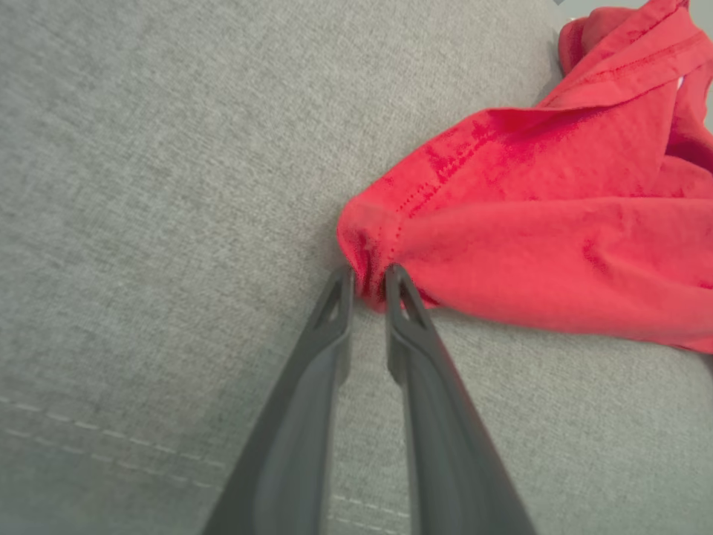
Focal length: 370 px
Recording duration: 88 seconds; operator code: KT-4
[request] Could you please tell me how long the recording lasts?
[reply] 88 seconds
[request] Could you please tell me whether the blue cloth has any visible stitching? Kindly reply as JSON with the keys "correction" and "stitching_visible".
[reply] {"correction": "The cloth is red, not blue.", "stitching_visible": true}
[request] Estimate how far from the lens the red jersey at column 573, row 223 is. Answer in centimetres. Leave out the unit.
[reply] 14.5
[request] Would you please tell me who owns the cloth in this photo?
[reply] The photo can't tell me that.
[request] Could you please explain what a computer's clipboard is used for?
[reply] A clipboard temporarily holds copied or cut data so that it can be pasted elsewhere.
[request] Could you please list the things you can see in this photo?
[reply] I can see a red cloth, a grey fabric surface with stitched seams, and the two dark jaws of a gripper.
